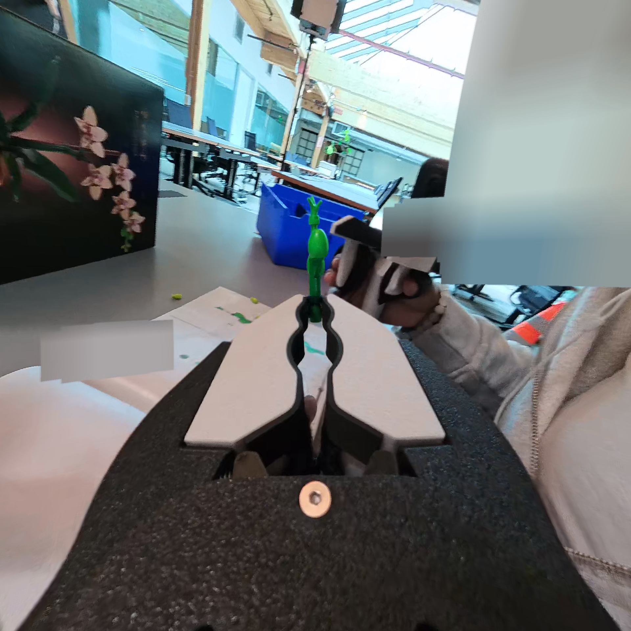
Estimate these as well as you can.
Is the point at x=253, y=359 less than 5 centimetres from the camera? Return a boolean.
False
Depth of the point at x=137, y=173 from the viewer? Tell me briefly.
Around 30.6 centimetres.
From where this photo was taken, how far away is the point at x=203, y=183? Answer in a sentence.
I'd estimate 379.0 centimetres.
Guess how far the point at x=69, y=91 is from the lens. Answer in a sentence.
The depth is 21.5 centimetres.
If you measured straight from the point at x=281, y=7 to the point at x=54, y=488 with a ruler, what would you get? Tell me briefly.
Around 674.8 centimetres, point to point.
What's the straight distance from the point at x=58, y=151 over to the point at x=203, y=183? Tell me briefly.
About 420.5 centimetres, straight-line.
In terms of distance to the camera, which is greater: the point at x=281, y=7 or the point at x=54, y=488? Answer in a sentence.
I think the point at x=281, y=7.
